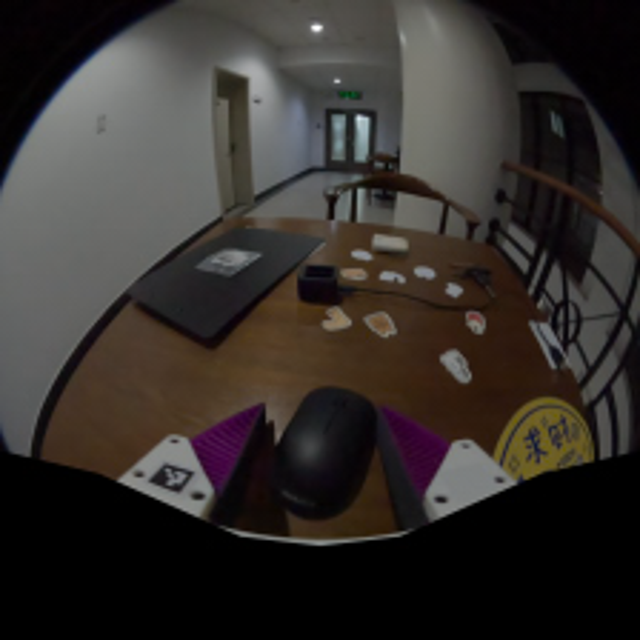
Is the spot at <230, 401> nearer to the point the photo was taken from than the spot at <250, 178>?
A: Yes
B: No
A
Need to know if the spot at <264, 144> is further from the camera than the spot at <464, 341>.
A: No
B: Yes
B
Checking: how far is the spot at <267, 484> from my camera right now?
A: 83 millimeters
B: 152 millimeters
B
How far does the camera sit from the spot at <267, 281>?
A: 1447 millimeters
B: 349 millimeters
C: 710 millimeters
B
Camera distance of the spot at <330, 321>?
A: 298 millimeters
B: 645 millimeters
A
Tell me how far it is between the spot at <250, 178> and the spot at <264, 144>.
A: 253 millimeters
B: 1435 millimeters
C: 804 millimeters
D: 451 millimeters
C
